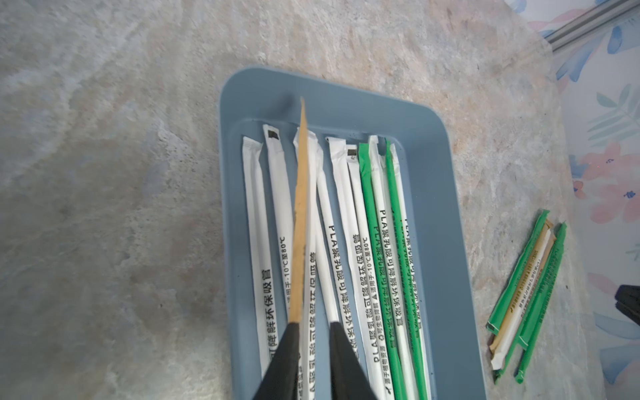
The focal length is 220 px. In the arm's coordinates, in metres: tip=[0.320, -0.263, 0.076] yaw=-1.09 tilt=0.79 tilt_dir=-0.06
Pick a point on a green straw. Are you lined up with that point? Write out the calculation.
Green straw: pixel (365, 163)
Where the gripper would land if lowered vertically: (277, 302)
Error right in the image ≈ 0.069 m
Error up in the image ≈ 0.096 m
Image right, in the arm's axes = (cos(yaw), sin(yaw)) = (cos(-1.09), sin(-1.09)) = (0.462, -0.887)
Image up, in the arm's axes = (-sin(yaw), cos(yaw)) = (0.887, 0.462)
Move = error right · image right + error up · image up = 0.069 · (0.462, -0.887) + 0.096 · (0.887, 0.462) = (0.117, -0.017) m
Target = tip + move = (0.320, -0.263) + (0.117, -0.017) = (0.437, -0.280) m
Length of the move = √(0.117² + (-0.017)²) = 0.118 m
Lined up (within 0.02 m)? 0.118 ≥ 0.02, so no
